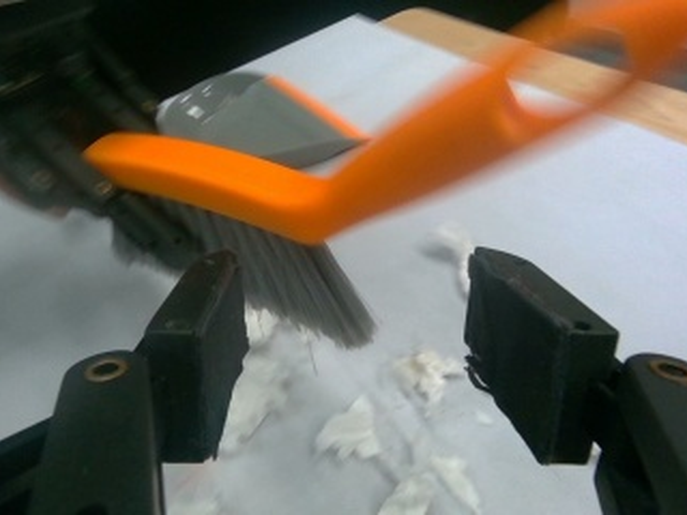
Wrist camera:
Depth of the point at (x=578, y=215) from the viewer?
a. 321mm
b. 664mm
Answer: a
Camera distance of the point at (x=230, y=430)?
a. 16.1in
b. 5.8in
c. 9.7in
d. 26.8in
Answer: c
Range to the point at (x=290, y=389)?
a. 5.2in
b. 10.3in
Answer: b
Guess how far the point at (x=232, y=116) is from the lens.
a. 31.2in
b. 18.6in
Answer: b
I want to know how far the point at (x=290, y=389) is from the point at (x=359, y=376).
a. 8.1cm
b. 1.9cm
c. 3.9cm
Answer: c
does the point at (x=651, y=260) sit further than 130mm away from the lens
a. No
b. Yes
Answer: b
